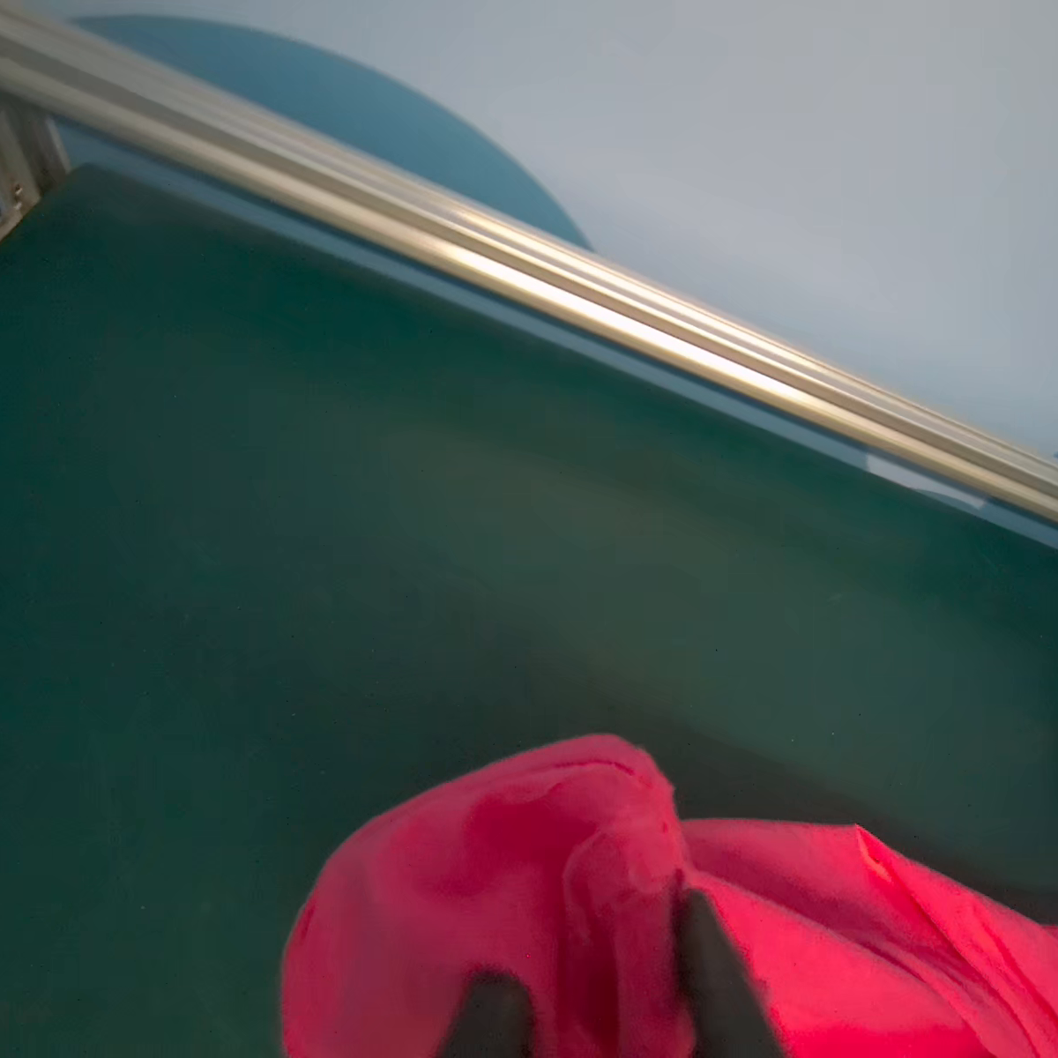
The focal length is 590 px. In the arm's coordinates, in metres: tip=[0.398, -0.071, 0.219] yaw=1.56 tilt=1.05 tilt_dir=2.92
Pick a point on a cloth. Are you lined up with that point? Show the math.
Cloth: pixel (1006, 989)
Going straight down, the gripper lands at: (599, 916)
Error right in the image ≈ 0.262 m
Error up in the image ≈ -0.018 m
Image right, in the arm's axes = (cos(yaw), sin(yaw)) = (cos(1.56), sin(1.56)) = (0.011, 1.000)
Image up, in the arm's axes = (-sin(yaw), cos(yaw)) = (-1.000, 0.011)
Move = error right * image right + error up * image up = 0.262 * (0.011, 1.000) + (-0.018) * (-1.000, 0.011) = (0.021, 0.262) m
New position = tip + move = (0.398, -0.071) + (0.021, 0.262) = (0.419, 0.191) m
Distance to move = sqrt(0.021^2 + 0.262^2) = 0.263 m
Lined up (within 0.02 m)? 0.263 >= 0.02, so no
